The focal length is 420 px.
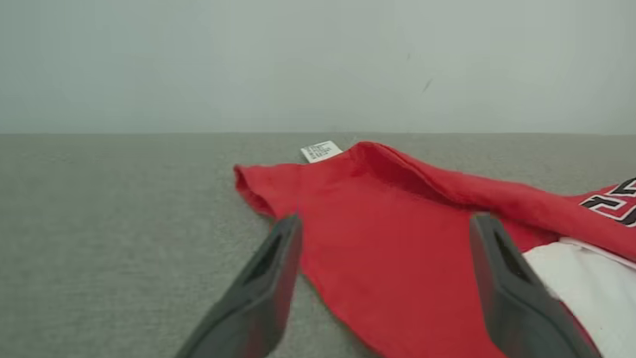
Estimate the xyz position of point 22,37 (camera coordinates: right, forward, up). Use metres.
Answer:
(-0.290, 0.447, 0.139)

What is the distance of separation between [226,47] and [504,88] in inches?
14.26

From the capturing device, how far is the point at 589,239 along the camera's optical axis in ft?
0.75

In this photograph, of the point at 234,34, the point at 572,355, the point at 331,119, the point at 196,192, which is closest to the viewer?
the point at 572,355

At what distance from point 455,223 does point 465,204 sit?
0.02m

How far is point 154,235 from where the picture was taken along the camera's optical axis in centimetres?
23.3

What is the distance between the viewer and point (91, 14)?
1.465 ft

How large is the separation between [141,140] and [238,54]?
0.569ft

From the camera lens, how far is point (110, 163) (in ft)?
1.02

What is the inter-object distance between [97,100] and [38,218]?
281mm

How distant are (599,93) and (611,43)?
74 mm

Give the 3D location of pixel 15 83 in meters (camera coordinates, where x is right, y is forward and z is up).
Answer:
(-0.308, 0.466, 0.098)

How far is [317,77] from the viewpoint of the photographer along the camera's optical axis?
0.51 metres

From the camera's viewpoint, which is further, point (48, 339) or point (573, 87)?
point (573, 87)

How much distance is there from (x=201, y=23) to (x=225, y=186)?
0.830 feet

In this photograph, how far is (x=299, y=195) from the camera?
0.893 feet

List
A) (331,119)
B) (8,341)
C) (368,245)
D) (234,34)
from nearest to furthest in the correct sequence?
(8,341) → (368,245) → (234,34) → (331,119)

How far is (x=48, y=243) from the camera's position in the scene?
0.22m

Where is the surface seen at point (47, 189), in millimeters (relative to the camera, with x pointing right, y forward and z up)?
(-162, 273, -7)

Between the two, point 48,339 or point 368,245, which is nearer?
point 48,339

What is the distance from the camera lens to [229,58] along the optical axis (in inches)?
19.13

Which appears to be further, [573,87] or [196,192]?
[573,87]

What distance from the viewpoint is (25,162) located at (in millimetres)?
308
